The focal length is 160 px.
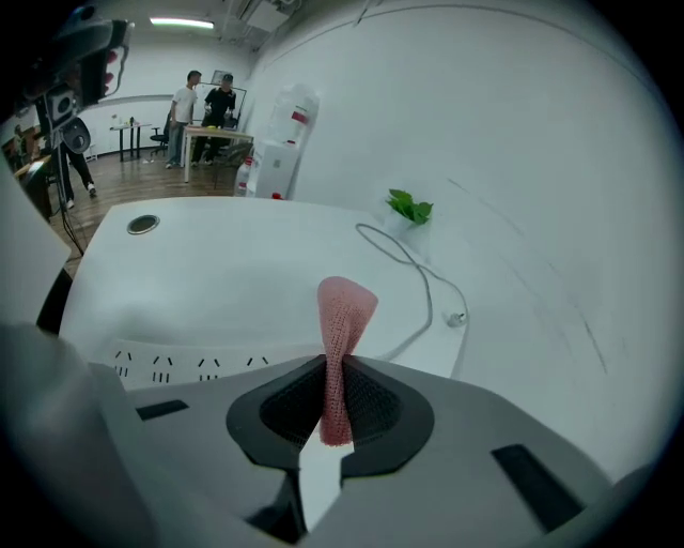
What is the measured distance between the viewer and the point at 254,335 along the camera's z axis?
0.167 metres

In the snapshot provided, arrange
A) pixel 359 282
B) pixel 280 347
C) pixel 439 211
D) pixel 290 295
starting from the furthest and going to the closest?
pixel 439 211 > pixel 359 282 > pixel 290 295 > pixel 280 347

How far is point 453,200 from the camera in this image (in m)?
0.508

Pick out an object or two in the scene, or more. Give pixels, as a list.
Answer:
- strip [187,364]
- cloth [343,343]

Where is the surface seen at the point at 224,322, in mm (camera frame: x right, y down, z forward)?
(-134, 55, 159)

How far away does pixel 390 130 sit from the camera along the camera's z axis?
1.961 ft

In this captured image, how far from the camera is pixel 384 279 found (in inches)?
14.95

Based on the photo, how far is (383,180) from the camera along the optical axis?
692 mm

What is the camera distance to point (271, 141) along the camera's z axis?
934 mm

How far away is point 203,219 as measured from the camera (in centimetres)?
25.4

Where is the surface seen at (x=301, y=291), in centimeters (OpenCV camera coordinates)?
(-6.1, 2.6, 24.6)

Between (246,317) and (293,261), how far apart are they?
0.448 ft

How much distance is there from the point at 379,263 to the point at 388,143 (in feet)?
2.077

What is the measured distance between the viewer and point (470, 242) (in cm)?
49.3

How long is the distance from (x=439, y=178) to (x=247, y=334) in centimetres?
75.6

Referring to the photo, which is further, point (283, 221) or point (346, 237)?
point (346, 237)

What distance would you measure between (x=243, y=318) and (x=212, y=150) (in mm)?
3983

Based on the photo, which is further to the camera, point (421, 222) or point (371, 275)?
point (421, 222)
